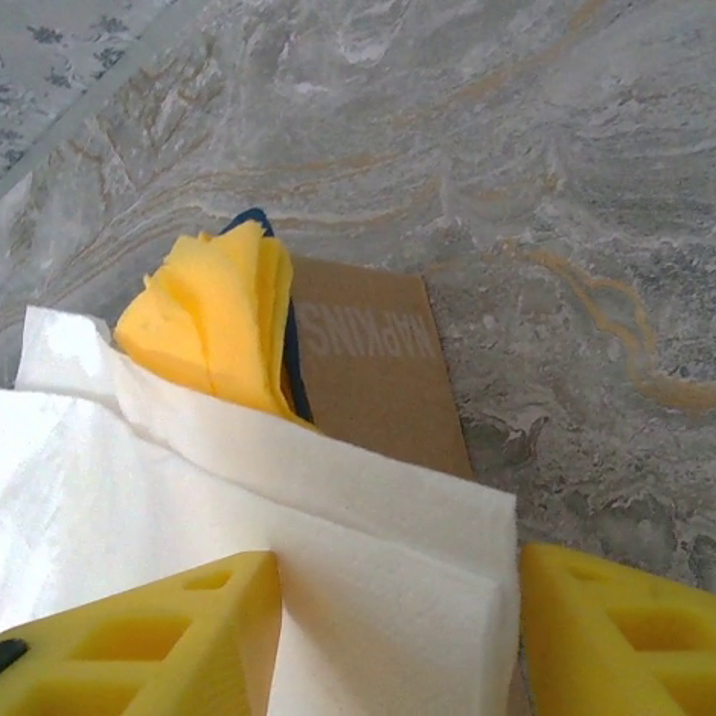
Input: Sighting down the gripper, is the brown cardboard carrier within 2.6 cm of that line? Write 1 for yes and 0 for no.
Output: 1
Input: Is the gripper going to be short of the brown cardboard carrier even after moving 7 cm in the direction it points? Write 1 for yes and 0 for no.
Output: 0
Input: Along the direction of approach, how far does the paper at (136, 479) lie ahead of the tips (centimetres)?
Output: 4.3
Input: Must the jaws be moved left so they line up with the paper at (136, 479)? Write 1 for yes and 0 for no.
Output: 1
